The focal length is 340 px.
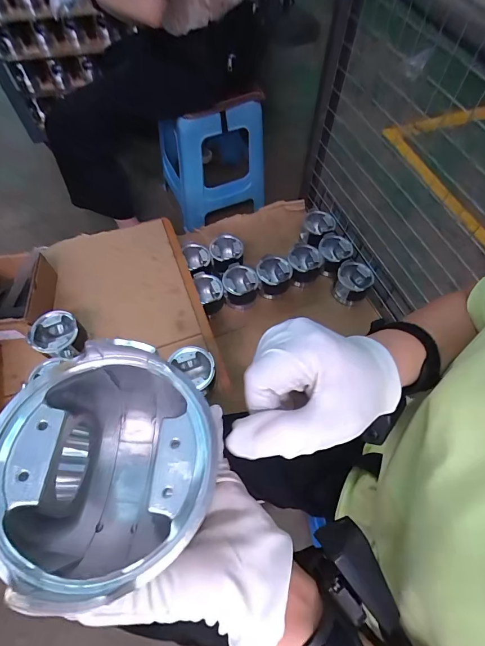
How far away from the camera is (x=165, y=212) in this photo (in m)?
1.417

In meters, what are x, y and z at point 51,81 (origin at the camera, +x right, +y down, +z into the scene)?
(-0.682, -0.863, 1.229)

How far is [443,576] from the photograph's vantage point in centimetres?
19.2

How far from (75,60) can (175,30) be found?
2.112 feet

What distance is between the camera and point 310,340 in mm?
209

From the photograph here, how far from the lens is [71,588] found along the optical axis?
125 millimetres

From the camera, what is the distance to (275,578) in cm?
20.4

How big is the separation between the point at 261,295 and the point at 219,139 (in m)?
0.546

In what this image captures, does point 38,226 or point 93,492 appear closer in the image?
point 93,492

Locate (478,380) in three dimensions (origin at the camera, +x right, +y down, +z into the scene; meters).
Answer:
(0.156, 0.038, 0.228)

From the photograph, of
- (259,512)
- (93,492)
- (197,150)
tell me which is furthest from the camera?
(197,150)

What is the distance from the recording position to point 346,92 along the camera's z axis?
84.7 centimetres

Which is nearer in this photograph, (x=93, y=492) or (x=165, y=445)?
(x=165, y=445)

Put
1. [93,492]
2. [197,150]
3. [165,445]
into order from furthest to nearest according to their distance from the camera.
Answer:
[197,150]
[93,492]
[165,445]

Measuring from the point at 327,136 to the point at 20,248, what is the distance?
137.8 cm

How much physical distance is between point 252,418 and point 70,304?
744mm

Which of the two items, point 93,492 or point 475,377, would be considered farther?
point 475,377

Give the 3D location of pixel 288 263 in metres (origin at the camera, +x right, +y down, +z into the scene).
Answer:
(0.126, -0.165, 0.946)

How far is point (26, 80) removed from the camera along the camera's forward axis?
1.210 m

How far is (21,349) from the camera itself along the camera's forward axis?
77.4 centimetres

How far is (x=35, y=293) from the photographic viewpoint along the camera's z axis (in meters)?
0.770

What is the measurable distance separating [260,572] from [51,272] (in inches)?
32.82

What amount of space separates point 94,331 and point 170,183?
0.714 metres
